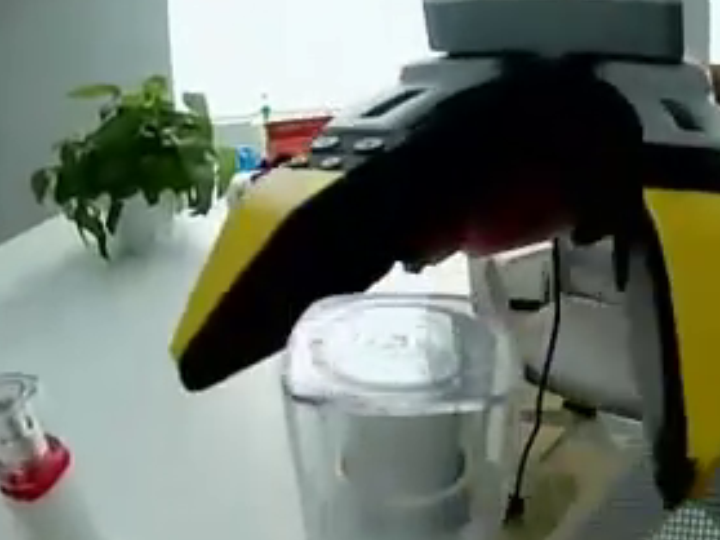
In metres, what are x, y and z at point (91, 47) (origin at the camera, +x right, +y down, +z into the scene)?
(-1.304, -1.161, 2.323)

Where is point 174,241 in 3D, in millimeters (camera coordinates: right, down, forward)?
(-369, -66, 1048)

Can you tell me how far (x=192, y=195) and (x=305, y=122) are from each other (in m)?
0.71

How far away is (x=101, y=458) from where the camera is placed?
0.41m

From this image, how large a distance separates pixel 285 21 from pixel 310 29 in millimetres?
125

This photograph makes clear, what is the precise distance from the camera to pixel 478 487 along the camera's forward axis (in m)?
0.06

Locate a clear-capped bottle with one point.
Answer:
[396, 530]

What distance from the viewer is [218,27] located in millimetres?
2311

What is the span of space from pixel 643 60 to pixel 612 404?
113.2 centimetres

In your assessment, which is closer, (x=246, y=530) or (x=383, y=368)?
(x=383, y=368)

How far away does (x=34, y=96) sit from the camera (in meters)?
2.41

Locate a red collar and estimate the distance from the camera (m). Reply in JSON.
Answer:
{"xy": [40, 466], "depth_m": 0.215}

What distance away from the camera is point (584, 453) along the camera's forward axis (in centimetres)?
134.7

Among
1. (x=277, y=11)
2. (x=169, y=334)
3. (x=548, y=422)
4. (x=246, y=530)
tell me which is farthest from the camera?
(x=277, y=11)

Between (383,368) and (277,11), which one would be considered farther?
(277,11)

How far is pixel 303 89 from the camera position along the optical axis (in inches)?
94.04

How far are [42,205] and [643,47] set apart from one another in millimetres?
3063

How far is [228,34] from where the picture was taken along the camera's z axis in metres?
2.32

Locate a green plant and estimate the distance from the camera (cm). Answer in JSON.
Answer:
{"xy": [132, 153], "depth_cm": 88.7}

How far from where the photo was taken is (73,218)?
892 millimetres
